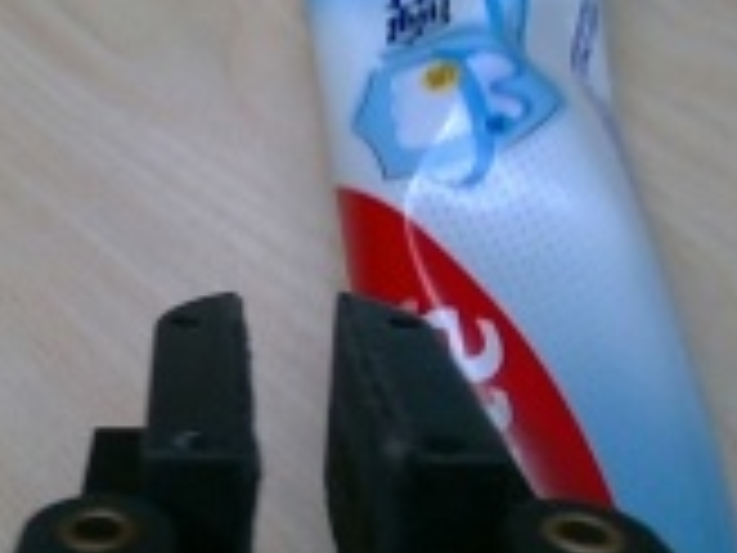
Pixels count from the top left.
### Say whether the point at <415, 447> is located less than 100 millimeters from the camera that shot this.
Yes.

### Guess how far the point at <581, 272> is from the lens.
Seen from the camera, the point at <581, 272> lies at a depth of 13.4 centimeters.

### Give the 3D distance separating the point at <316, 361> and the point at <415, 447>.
Between the point at <316, 361> and the point at <415, 447>, the distance is 7.8 centimeters.

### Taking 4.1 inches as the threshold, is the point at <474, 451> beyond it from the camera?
No.

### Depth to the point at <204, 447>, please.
From the viewpoint of this photo, the point at <204, 447> is 7.6 centimeters away.

